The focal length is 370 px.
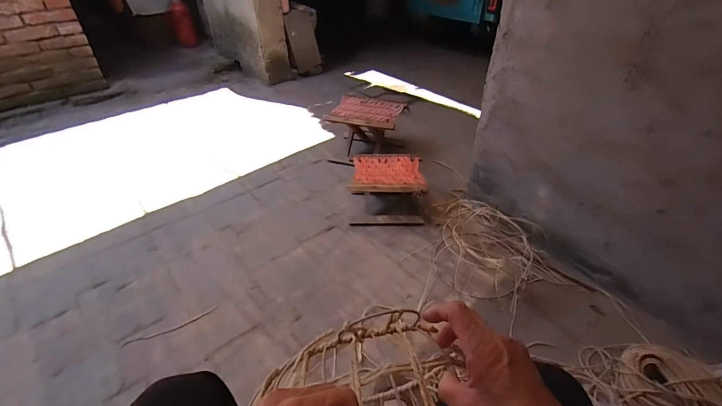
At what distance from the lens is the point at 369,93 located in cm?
251.1

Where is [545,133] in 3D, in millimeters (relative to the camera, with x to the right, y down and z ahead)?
(566, -214, 1123)

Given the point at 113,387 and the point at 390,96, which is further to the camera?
the point at 390,96

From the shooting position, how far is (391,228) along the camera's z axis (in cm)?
138.7

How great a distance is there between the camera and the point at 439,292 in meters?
1.182

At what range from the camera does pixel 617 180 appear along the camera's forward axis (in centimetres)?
102.6

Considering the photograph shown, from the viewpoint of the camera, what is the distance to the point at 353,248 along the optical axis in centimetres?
132.9

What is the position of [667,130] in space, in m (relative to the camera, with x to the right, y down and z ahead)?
(0.740, -0.175, 0.886)

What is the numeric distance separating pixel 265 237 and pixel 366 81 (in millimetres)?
1767

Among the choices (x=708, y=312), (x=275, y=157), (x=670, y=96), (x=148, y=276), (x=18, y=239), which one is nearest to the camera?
(x=670, y=96)

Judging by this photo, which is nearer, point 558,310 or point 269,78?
point 558,310

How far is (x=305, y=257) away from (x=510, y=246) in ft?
2.427

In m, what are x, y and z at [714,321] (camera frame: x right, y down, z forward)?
(0.974, 0.326, 1.008)

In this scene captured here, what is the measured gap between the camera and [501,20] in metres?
1.080

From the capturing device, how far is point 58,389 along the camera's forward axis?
0.927 m

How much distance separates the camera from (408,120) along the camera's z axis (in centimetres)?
223.5

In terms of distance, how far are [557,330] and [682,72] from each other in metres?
0.736

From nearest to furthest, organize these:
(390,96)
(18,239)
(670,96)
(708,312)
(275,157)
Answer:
(670,96) → (708,312) → (18,239) → (275,157) → (390,96)

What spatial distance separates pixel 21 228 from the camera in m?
1.427

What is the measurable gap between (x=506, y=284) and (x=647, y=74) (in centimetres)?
65.2

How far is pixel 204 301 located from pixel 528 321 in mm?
1013

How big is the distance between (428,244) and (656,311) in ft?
2.316
